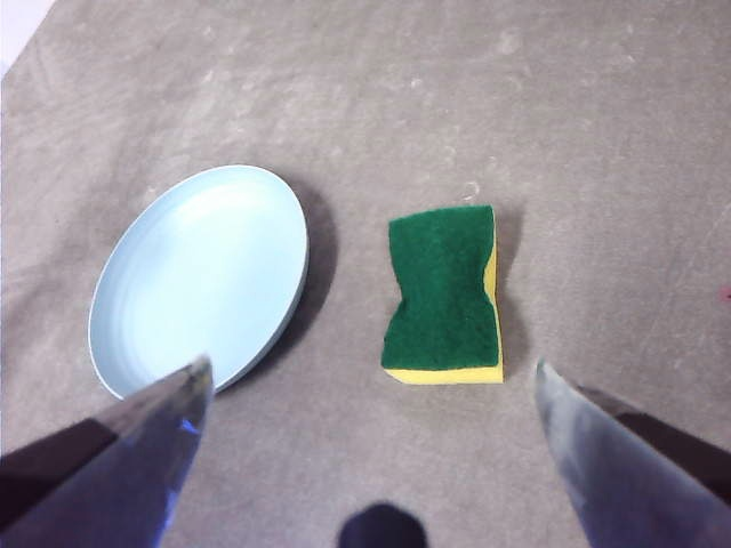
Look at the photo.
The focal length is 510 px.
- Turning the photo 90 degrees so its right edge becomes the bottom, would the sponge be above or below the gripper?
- below
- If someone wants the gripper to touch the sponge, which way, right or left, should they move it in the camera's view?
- right
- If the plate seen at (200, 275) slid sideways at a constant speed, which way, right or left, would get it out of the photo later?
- right
